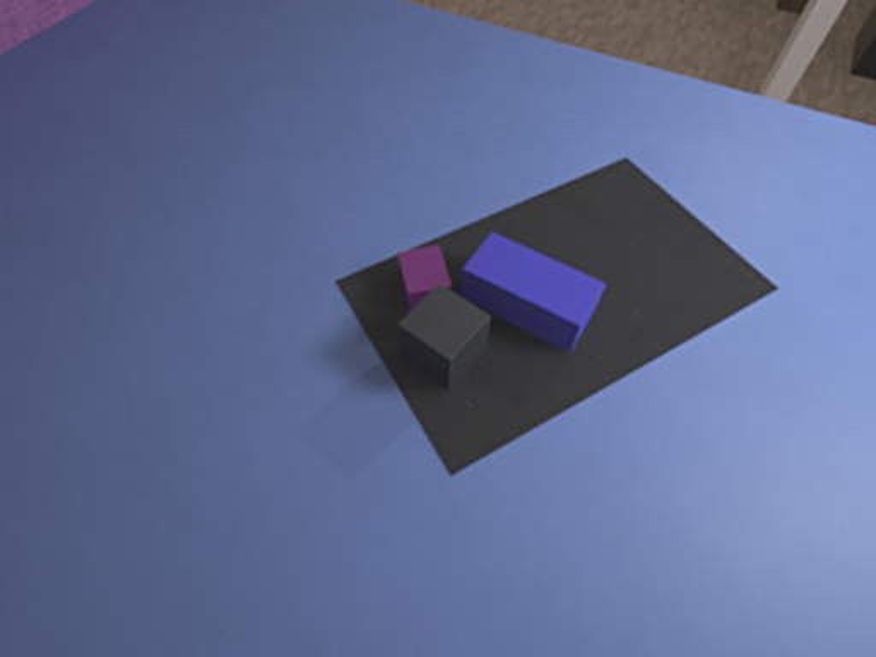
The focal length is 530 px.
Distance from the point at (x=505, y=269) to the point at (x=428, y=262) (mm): 69 millimeters
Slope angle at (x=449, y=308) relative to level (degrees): 0°
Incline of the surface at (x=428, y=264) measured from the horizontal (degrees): 0°
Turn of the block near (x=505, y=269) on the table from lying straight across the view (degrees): 33°
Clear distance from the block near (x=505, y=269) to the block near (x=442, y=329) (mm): 30 millimeters
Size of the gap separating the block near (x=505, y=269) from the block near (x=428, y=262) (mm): 11 millimeters
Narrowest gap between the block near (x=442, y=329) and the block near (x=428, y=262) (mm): 12 millimeters
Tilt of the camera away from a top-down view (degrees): 33°
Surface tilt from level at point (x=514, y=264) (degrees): 0°
